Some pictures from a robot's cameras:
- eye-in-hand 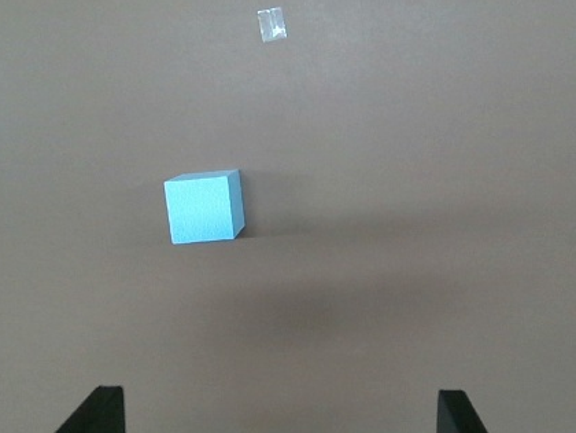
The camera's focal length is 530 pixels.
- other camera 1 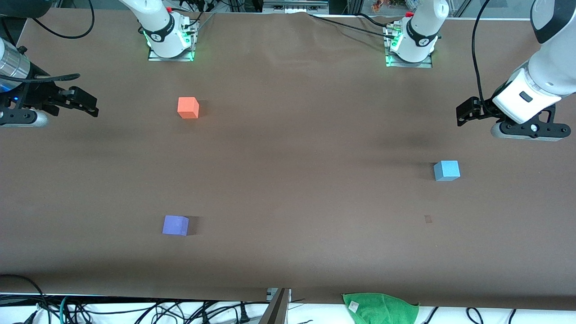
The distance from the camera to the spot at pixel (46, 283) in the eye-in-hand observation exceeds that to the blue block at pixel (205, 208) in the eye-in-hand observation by 89mm.
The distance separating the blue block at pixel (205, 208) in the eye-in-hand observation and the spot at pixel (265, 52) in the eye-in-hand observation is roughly 162mm.
